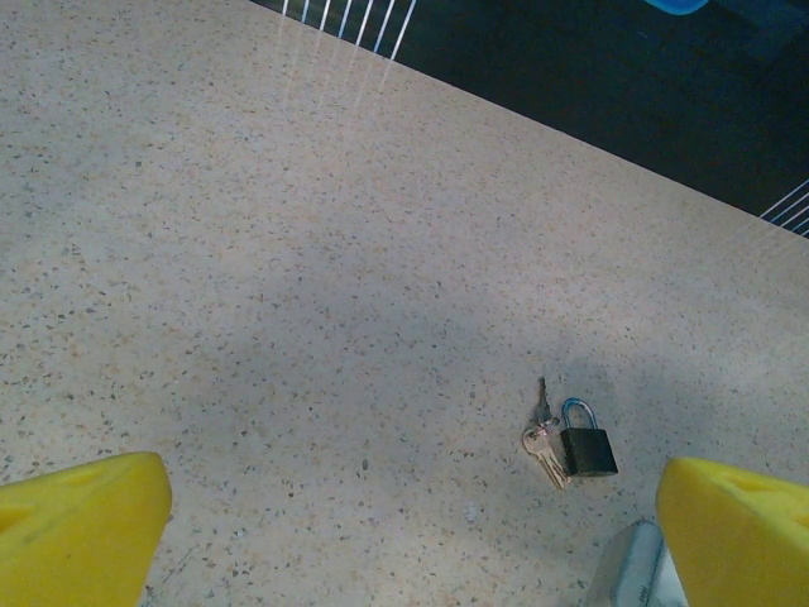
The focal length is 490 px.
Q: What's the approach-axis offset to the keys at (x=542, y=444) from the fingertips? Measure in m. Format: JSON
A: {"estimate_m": 0.168}
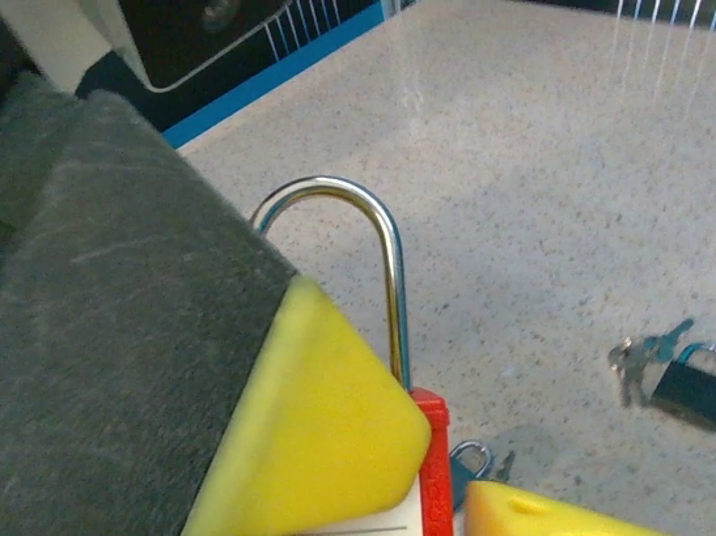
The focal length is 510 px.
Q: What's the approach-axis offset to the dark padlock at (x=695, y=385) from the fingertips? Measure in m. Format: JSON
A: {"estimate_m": 0.153}
